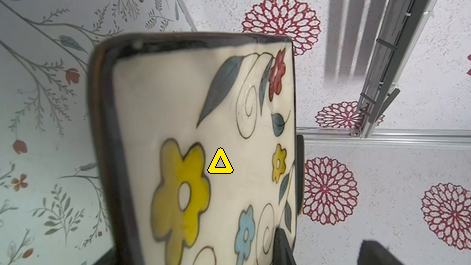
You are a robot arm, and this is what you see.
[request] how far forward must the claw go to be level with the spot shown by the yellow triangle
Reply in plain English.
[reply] The forward distance from the fingertips along the tool axis to the spot shown by the yellow triangle is 3.4 cm.
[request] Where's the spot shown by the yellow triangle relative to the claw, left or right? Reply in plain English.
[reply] In the photo, the spot shown by the yellow triangle is found to the left of the gripper.
